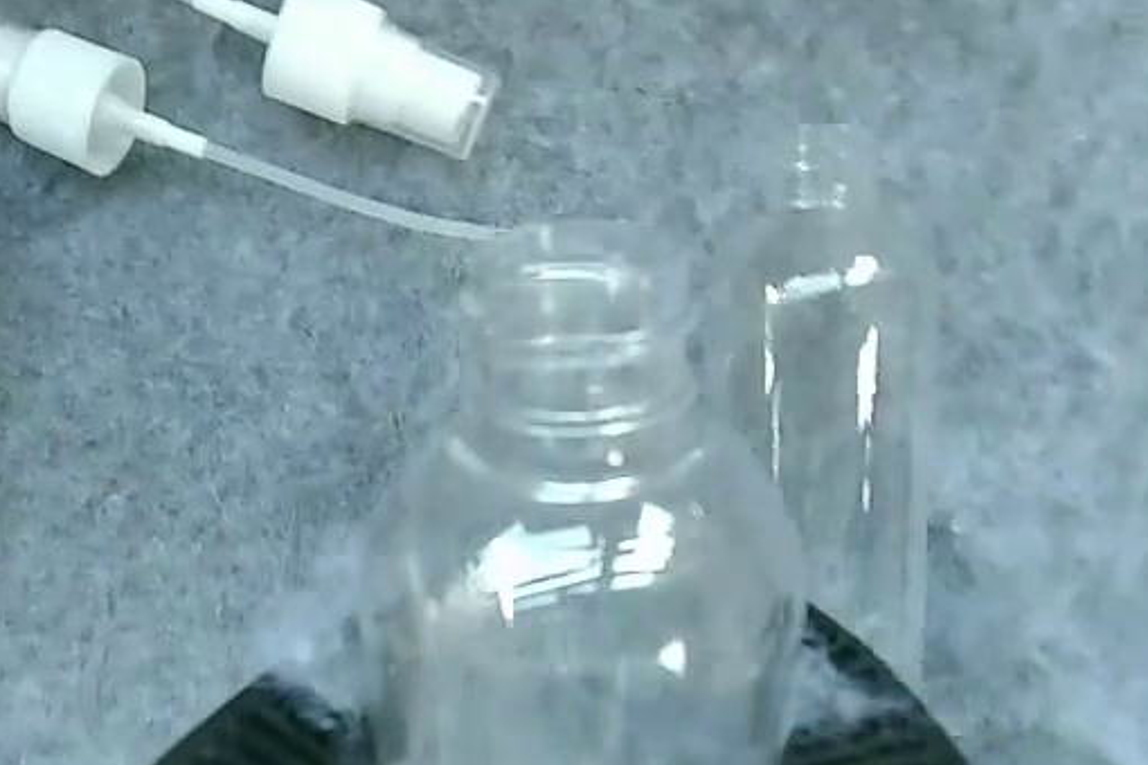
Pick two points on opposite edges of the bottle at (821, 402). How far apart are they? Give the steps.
True size ≈ 4.2 cm
Edge pixels: (731, 400), (931, 406)
Size in the image = √((931 - 731)² + (406 - 400)²) = 200 px
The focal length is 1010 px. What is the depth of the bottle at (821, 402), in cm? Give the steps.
Distance = focal length · true size / size in the image = 1010 · 4.2 / 200 = 21.2 cm
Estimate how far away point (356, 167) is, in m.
0.206
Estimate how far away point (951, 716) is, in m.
0.232
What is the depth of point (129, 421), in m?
0.222
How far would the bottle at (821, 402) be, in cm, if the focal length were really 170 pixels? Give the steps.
Distance = focal length · true size / size in the image = 170 · 4.2 / 200 = 3.6 cm
